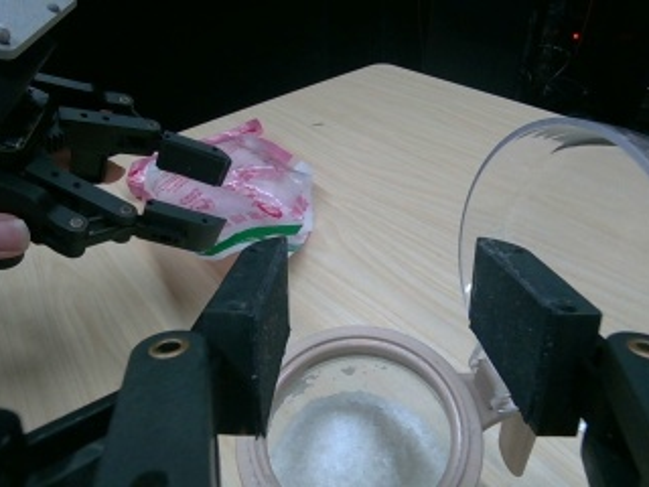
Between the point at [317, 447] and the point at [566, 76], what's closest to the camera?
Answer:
point at [317, 447]
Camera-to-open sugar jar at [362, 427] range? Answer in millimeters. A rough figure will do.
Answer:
153
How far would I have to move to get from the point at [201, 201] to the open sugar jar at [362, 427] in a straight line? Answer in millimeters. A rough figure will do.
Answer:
245
